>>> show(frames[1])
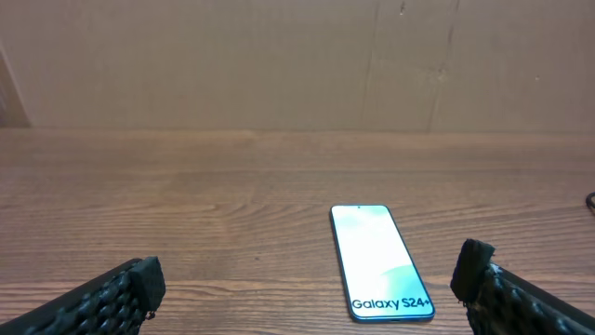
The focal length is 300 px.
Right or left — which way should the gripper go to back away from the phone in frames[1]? Left
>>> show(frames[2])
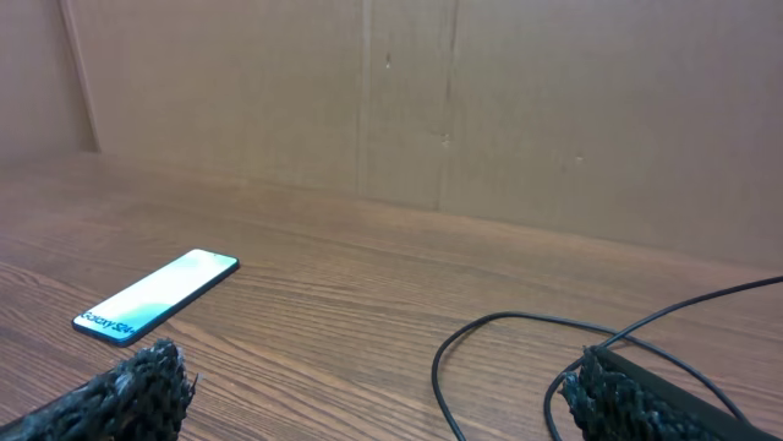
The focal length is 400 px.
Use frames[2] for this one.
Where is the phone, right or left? Left
